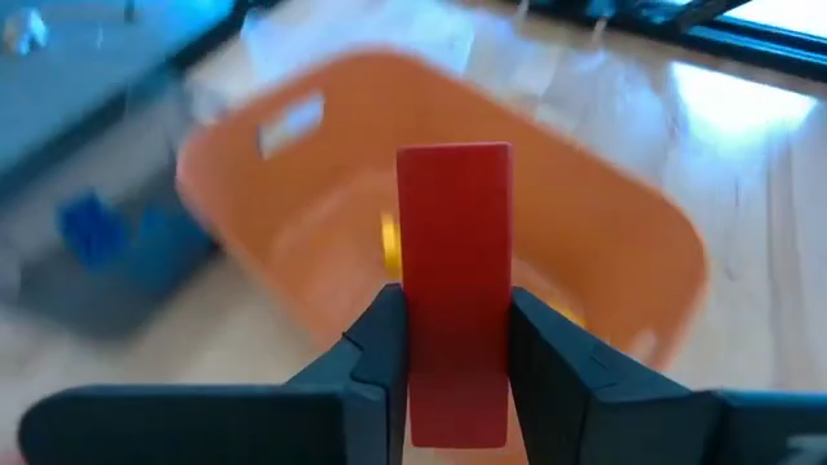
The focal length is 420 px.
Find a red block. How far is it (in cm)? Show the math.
Location: (455, 176)
Edges: (406, 295), (509, 295)
Size in the image = 509 − 406 = 103 px
Physical size ≈ 2.3 cm
Depth = focal length × physical size / size in the image = 420 × 2.3 / 103 = 9.4 cm
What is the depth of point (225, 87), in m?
0.497
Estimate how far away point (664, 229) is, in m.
0.260
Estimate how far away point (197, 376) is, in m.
0.304
